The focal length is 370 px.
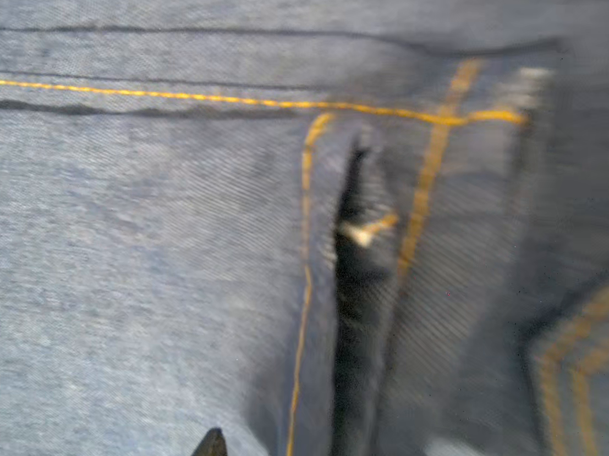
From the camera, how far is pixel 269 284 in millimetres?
102

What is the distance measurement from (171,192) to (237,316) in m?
0.037

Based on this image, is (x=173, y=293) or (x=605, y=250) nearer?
(x=605, y=250)

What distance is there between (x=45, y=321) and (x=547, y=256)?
0.147 metres

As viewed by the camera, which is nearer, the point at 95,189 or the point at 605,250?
the point at 605,250

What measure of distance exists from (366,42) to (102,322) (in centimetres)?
10.6

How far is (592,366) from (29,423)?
0.579ft

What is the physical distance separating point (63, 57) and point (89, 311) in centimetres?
6.9

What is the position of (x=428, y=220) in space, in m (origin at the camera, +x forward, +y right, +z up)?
(0.087, 0.029, 0.002)

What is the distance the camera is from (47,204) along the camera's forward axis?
0.363 feet

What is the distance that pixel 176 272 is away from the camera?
0.349 feet

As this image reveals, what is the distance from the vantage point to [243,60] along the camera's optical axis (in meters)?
0.090

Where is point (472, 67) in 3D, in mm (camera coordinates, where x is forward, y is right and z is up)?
(82, 37, 33)

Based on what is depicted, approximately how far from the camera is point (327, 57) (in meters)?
0.086

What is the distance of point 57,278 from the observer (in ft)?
0.376

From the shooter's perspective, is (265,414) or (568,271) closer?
(568,271)

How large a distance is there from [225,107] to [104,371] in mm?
87

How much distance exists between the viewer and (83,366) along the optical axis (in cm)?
11.9

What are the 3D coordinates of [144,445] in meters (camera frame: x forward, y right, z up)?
(0.121, -0.053, -0.068)

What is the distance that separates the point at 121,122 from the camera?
3.96 inches

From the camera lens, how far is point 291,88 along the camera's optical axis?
0.089 m
